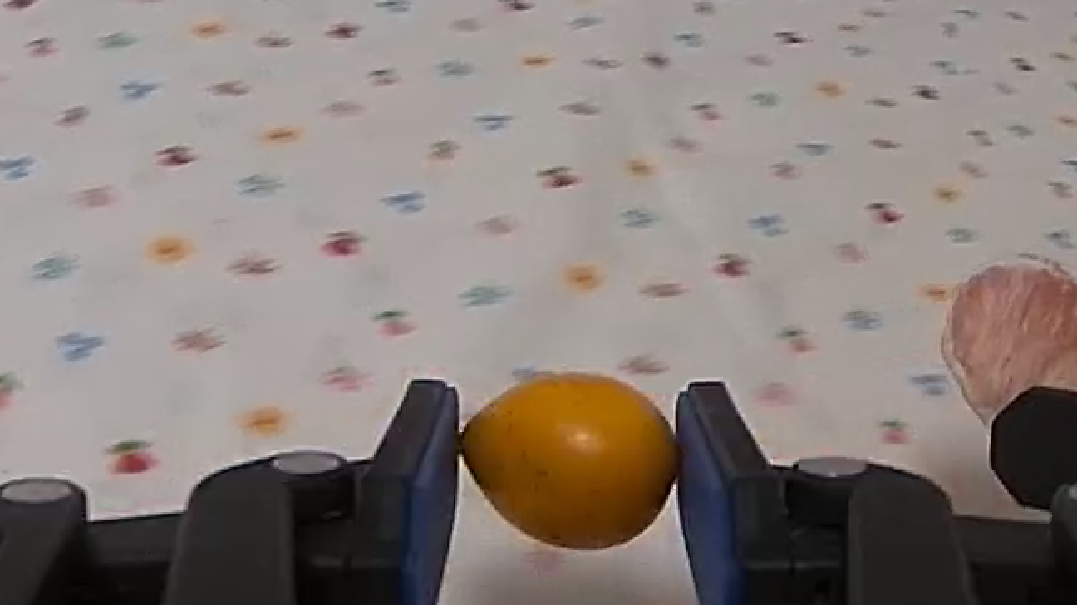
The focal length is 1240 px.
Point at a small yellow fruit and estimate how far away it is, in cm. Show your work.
Location: (572, 459)
Edges: (569, 374), (569, 549)
Apparent size = 549 - 374 = 175 px
Real size ≈ 2.2 cm
Depth = focal length × real size / apparent size = 1240 × 2.2 / 175 = 15.6 cm
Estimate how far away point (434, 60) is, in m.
0.326
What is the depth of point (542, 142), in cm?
30.4
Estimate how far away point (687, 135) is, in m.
0.321
